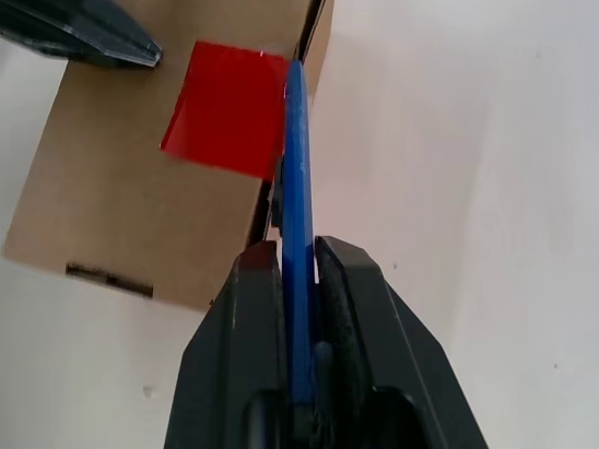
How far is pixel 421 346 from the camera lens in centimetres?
6.5

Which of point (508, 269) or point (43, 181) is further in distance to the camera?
point (508, 269)

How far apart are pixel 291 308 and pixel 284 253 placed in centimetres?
1.3

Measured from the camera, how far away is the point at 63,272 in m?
0.126

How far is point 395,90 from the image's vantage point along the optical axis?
0.209 metres

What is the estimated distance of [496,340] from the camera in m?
0.189

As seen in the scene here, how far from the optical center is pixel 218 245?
0.402 ft

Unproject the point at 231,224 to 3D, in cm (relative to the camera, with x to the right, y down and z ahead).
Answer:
(-2.0, 0.0, 12.3)

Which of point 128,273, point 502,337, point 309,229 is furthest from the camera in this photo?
point 502,337

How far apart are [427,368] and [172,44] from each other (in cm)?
12.4

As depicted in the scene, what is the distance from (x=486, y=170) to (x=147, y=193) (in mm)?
151

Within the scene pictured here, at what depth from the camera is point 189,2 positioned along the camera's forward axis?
139 millimetres

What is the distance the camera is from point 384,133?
20.7cm

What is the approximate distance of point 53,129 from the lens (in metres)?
0.134

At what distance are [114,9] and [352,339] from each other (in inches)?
4.89

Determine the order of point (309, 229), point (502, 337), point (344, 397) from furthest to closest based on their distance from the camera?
point (502, 337)
point (309, 229)
point (344, 397)

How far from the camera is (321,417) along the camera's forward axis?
6.3 centimetres

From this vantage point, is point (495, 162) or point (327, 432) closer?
point (327, 432)

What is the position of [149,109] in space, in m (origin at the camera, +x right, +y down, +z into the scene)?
(-0.048, -0.036, 0.133)

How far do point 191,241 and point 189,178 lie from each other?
1.9 cm

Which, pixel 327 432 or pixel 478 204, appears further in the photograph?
pixel 478 204

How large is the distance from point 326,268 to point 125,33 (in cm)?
10.2

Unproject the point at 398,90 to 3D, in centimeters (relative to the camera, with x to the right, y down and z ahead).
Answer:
(4.8, -6.5, 20.9)
